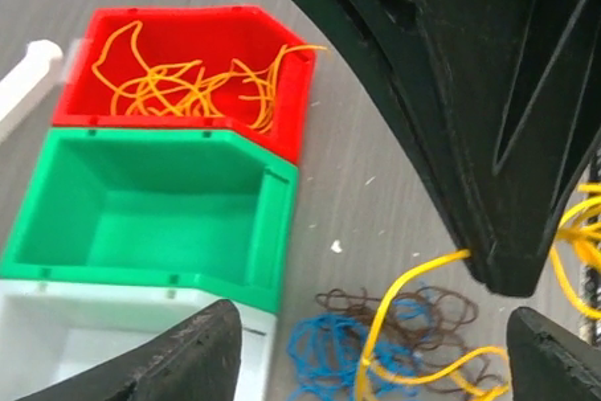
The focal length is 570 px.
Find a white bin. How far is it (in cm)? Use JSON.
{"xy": [19, 310], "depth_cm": 37.9}
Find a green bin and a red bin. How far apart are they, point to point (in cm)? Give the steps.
Green bin: at (151, 277), depth ≈ 36.5 cm
Red bin: at (178, 25), depth ≈ 47.2 cm
Difference in the image plane ≈ 20.4 cm
Depth difference = 47.2 - 36.5 = 10.7 cm
Distance = √(difference in the image plane² + depth difference²) = √(20.4² + 10.7²) = 23.0 cm
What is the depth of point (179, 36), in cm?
48.1
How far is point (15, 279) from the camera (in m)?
0.372
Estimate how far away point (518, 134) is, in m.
0.128
